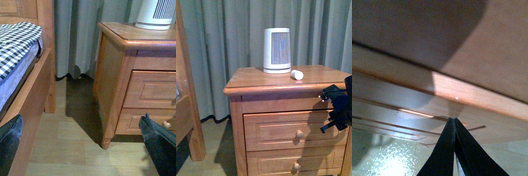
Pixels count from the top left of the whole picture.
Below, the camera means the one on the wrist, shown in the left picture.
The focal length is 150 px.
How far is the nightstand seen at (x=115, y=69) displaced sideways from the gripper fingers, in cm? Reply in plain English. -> Measured left/right from the fingertips, the nightstand seen at (x=115, y=69) sits 15 cm to the right.
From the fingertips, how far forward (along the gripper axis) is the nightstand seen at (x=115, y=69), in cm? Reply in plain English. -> The approach depth from the fingertips to the nightstand seen at (x=115, y=69) is about 38 cm.
